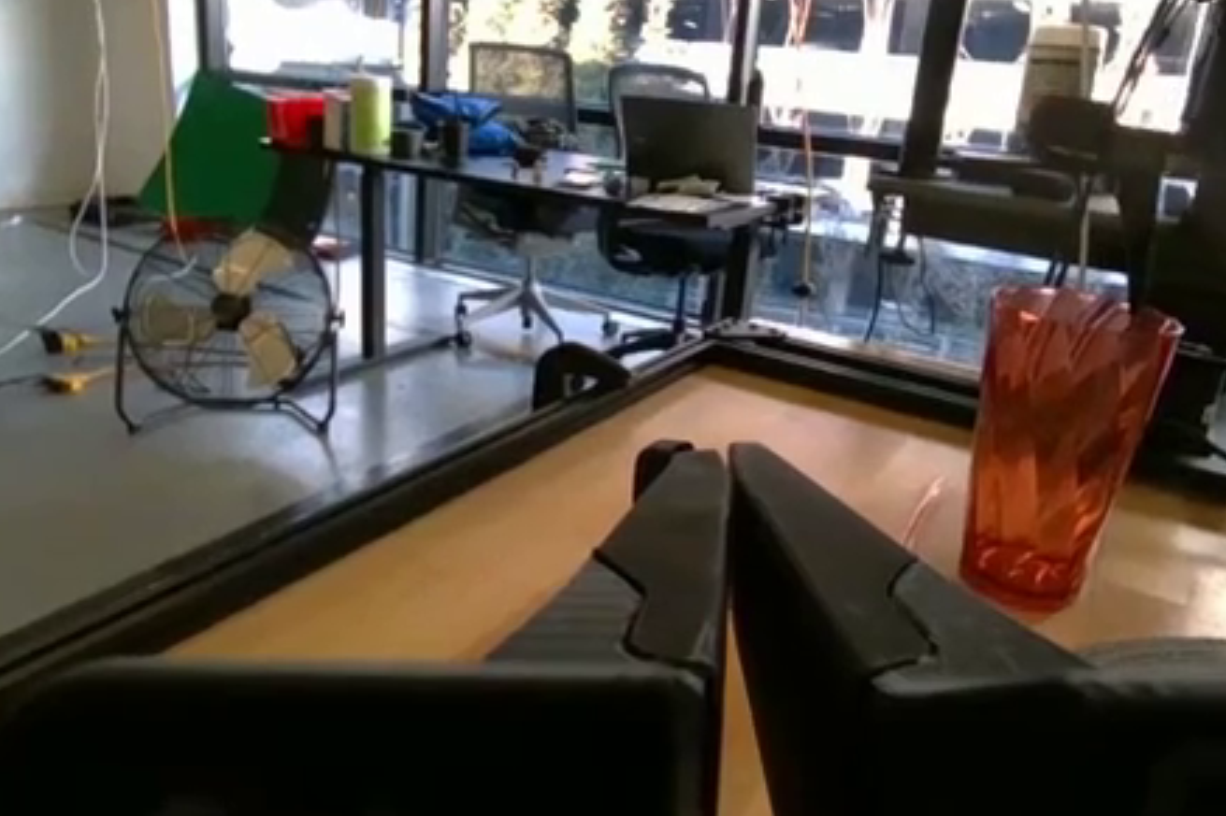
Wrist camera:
please estimate depth for the cup near column 1078, row 351
45.7 centimeters
How long does the cup near column 1078, row 351 measure from end to end?
16.9 centimeters
